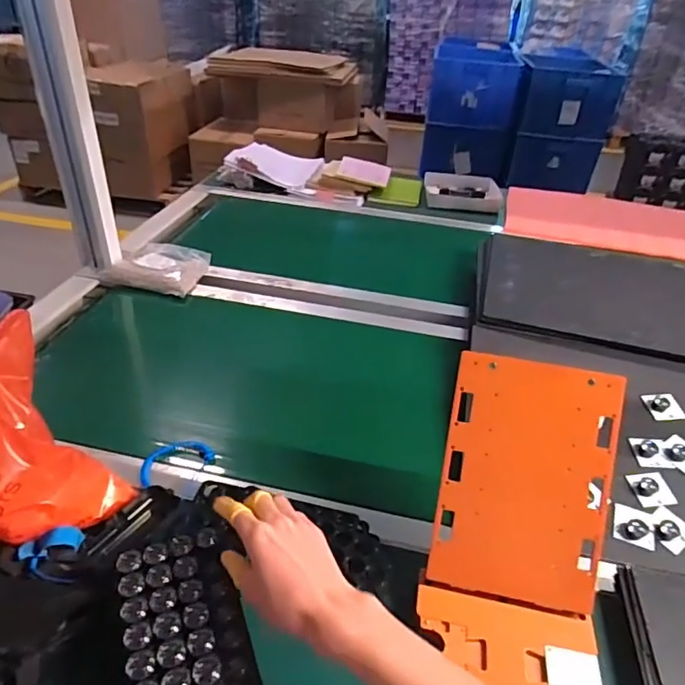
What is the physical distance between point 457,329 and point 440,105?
68.20 inches

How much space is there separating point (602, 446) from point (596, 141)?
2.025 metres

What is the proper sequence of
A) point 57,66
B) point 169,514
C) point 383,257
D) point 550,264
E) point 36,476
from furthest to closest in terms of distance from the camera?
1. point 383,257
2. point 550,264
3. point 57,66
4. point 169,514
5. point 36,476

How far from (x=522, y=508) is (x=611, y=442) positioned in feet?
0.353

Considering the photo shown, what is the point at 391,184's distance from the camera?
1.456 metres

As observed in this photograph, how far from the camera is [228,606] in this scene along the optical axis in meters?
0.468

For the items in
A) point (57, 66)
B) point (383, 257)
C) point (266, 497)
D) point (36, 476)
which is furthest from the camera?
point (383, 257)

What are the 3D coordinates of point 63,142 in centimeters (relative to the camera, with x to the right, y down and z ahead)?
(-48.6, -34.8, 91.6)

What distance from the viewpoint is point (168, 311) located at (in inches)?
41.93

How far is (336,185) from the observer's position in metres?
1.429

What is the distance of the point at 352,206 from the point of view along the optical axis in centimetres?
140.9

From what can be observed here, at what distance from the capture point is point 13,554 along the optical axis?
537 mm

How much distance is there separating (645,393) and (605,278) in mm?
298

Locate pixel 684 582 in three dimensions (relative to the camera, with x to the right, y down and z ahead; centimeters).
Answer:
(35.0, 24.5, 53.7)

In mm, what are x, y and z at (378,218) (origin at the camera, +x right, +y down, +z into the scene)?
(97, -331, 1405)

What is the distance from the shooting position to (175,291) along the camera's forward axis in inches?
39.34

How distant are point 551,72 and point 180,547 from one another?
7.027 ft

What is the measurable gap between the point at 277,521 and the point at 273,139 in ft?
8.443

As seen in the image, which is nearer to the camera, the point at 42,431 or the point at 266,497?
the point at 266,497

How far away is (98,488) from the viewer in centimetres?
59.0

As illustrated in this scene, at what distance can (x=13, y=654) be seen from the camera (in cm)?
44.4

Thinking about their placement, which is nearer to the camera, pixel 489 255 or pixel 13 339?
pixel 13 339

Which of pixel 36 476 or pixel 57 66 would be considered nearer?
pixel 36 476
